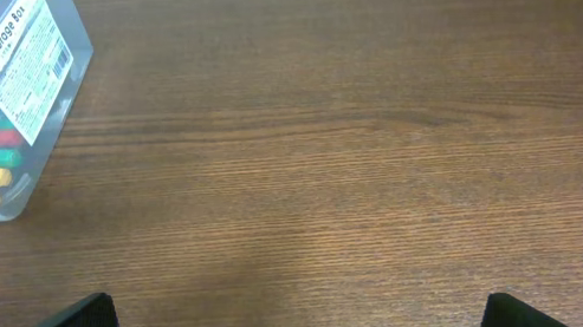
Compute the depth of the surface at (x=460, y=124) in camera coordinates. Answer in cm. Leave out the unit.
26.8
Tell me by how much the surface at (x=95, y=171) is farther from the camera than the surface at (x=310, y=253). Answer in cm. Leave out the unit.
3.5
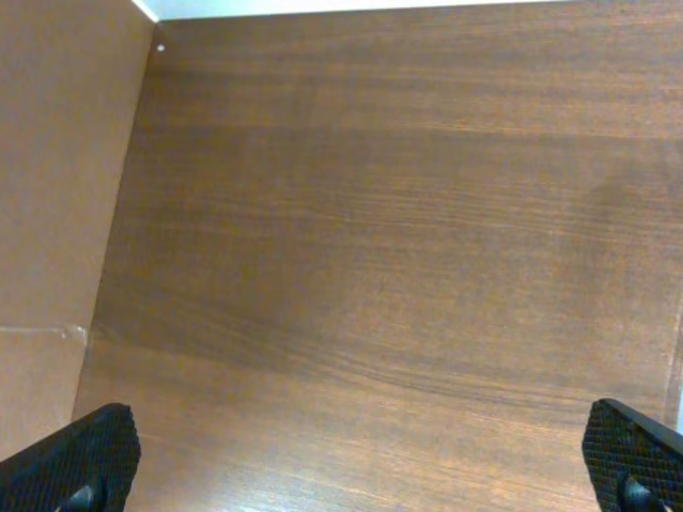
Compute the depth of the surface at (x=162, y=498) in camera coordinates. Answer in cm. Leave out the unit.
52.3
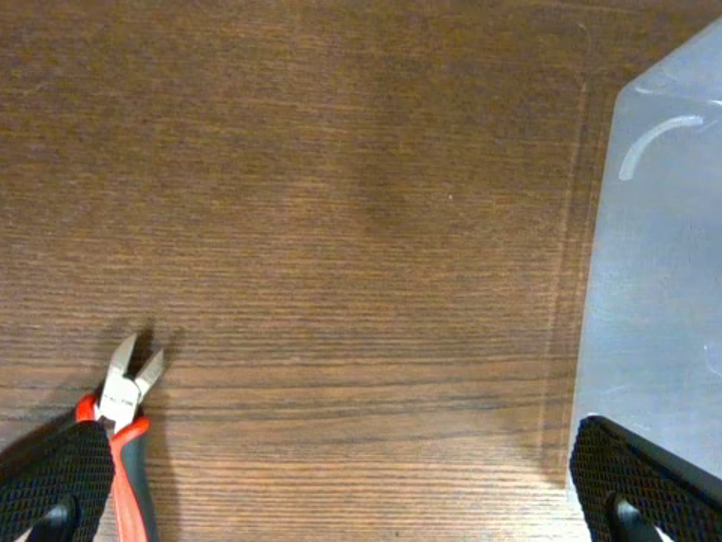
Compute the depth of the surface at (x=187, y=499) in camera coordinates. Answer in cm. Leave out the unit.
17.4
